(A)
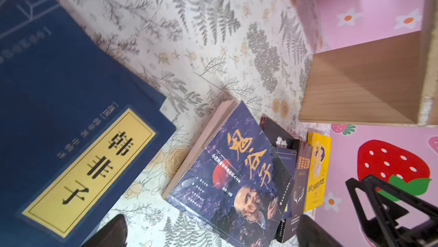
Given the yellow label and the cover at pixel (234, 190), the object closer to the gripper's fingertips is the yellow label.
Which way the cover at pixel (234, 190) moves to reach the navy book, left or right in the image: left.
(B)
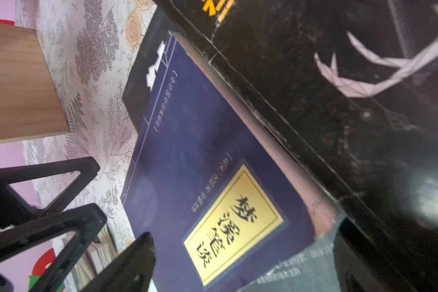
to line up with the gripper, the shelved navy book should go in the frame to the right.
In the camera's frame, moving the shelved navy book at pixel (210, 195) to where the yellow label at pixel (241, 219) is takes 1.8 centimeters to the right, 0.7 centimeters down and 1.3 centimeters back.
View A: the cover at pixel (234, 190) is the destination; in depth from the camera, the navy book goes farther
